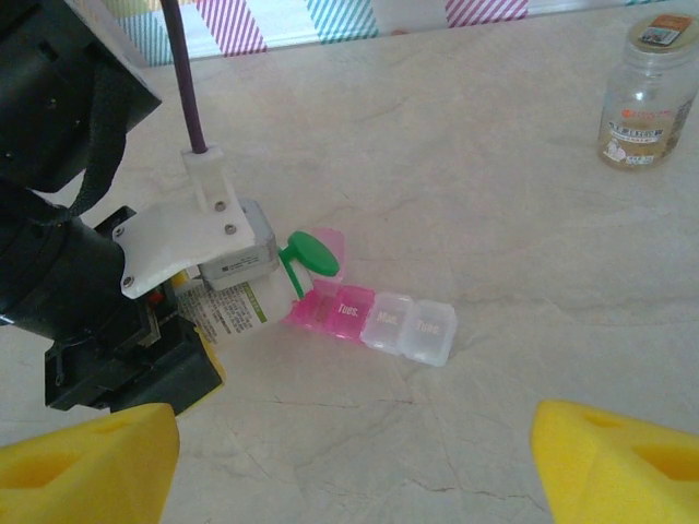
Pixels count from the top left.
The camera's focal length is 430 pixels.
Operator: Trimming the picture strip by strip from its bottom, does the amber bottle at (644, 93) survive longer than the green cap at (311, 253)?
Robot: yes
Operator: Nudge the green cap at (311, 253) a little leftward in the picture: are the amber bottle at (644, 93) and the green cap at (311, 253) then further apart or closer together?
Robot: further apart
Operator: If a divider were set up midway between the green cap at (311, 253) and the amber bottle at (644, 93), which compartment would the amber bottle at (644, 93) end up in, from the camera's view: right or left?
Robot: right
